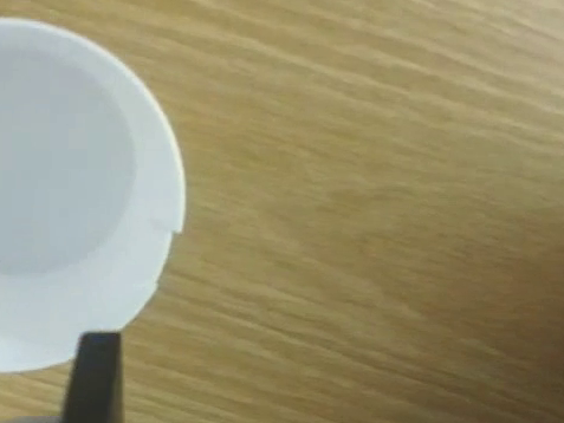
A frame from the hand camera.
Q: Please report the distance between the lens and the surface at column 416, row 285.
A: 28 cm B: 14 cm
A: A: 28 cm
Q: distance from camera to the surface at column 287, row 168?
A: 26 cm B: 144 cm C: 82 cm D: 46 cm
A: A: 26 cm
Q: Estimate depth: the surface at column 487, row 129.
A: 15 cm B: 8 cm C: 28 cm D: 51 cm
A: C: 28 cm
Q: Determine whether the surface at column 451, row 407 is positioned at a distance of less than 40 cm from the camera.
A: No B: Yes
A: B: Yes
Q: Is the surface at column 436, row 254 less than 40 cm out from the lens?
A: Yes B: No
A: A: Yes
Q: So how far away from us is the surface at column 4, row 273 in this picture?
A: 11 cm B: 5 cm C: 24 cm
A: C: 24 cm
